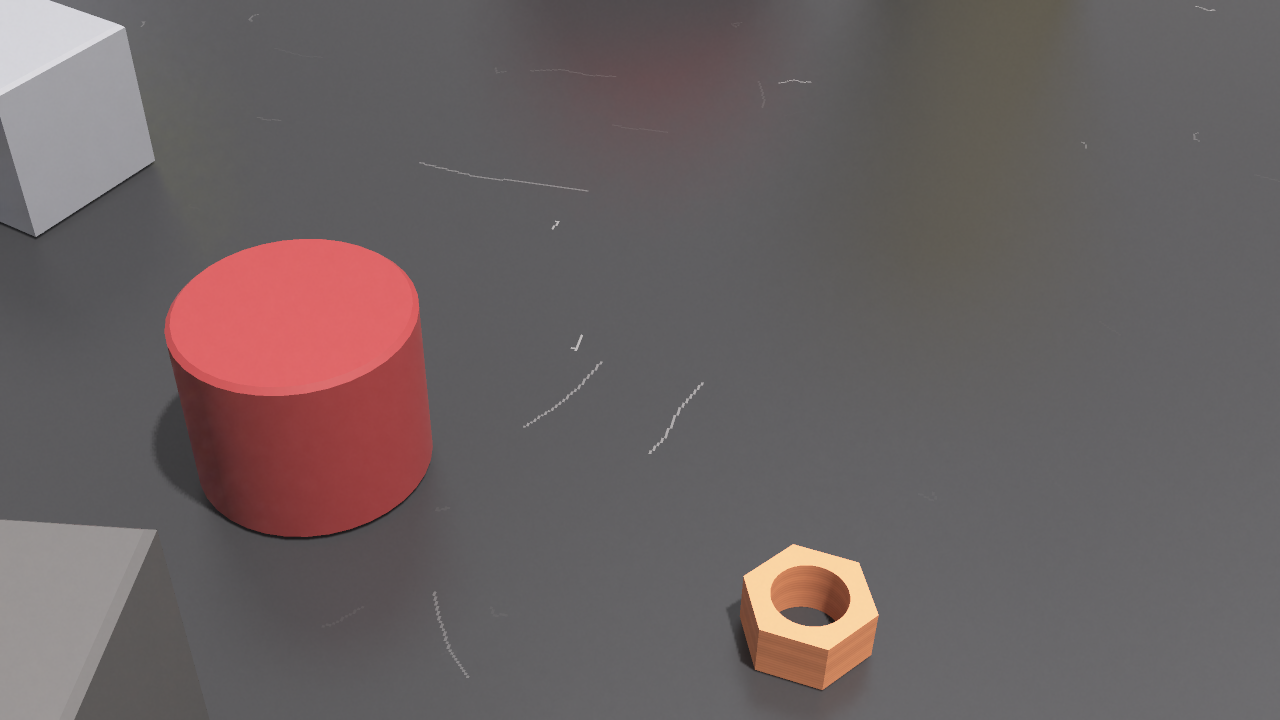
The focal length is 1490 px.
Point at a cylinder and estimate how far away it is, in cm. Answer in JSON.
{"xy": [302, 385], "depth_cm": 19.7}
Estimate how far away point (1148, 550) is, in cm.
21.6
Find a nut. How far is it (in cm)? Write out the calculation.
Position in the image: (817, 591)
Opposite edges: (741, 598), (874, 635)
Apparent span = sqrt((874 - 741)^2 + (635 - 598)^2) = 138 px
Actual span ≈ 1.8 cm
Distance from the camera = focal length * actual span / apparent span = 1490 * 1.8 / 138 = 19.4 cm
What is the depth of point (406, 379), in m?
0.209
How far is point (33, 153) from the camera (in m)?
0.262
